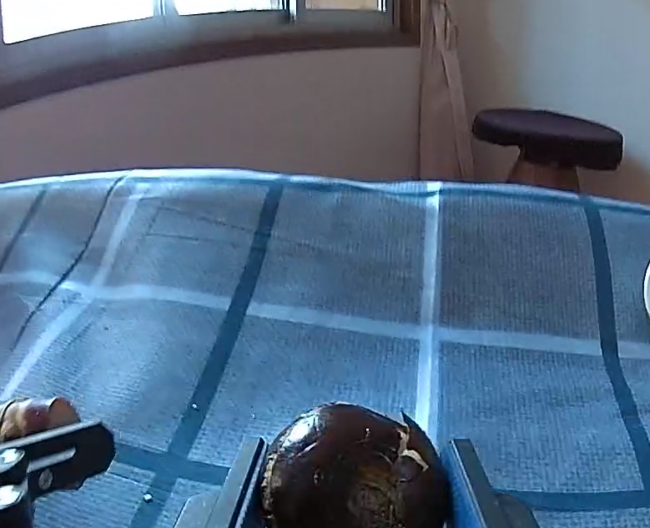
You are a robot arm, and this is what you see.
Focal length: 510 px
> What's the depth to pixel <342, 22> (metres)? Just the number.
1.869
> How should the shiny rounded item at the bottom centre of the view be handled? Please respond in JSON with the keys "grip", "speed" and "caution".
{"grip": "gentle and even from both sides", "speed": "slow", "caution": "avoid pressing on the split part of the surface"}
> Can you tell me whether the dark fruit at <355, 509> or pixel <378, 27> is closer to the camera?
dark fruit at <355, 509>
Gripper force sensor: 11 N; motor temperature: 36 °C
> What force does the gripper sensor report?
The gripper force sensor reports 11 N.
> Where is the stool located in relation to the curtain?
The stool is next to the curtain, on its right side.
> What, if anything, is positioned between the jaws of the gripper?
A dark, glossy, rounded object.
